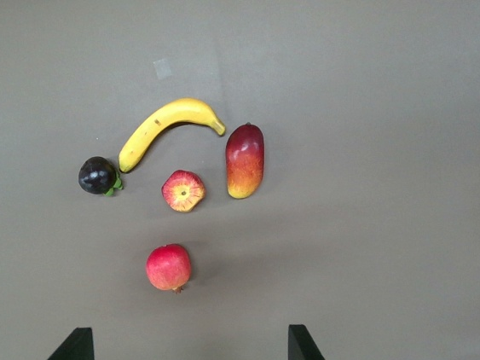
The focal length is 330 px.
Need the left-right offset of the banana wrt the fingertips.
Left: 0.039 meters
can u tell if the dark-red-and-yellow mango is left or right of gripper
Right
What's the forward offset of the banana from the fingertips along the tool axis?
~0.382 meters
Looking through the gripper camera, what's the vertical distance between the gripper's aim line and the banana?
Up: 0.186 meters
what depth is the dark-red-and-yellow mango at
~0.519 meters
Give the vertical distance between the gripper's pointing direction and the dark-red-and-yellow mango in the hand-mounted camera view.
Up: 0.120 meters
